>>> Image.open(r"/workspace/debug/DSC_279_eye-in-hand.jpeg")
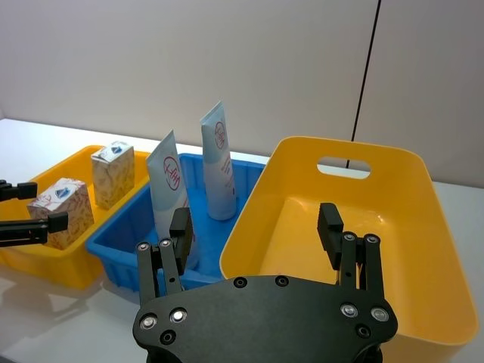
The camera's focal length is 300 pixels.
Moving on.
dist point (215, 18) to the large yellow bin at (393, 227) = 47.0 centimetres.
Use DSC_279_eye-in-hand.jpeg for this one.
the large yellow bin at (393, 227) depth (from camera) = 42.3 centimetres.
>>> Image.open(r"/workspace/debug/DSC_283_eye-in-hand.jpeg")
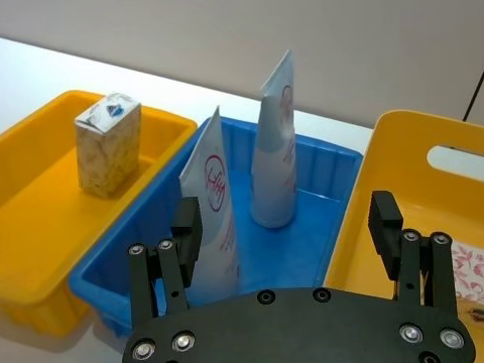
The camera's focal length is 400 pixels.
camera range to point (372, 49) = 49.0 centimetres.
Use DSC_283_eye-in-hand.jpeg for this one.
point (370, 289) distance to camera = 34.4 centimetres.
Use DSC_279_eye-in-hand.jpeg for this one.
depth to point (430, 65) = 48.2 centimetres.
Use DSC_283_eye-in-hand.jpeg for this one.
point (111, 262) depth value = 31.3 centimetres.
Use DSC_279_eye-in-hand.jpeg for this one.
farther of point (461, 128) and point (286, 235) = Point (461, 128).
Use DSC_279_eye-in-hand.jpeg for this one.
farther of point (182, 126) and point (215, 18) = Point (182, 126).
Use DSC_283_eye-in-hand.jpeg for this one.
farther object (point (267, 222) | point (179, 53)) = Point (179, 53).
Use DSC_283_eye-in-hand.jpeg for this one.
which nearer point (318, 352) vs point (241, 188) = Point (318, 352).
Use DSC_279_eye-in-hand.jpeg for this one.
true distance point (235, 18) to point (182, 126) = 25.7 centimetres.
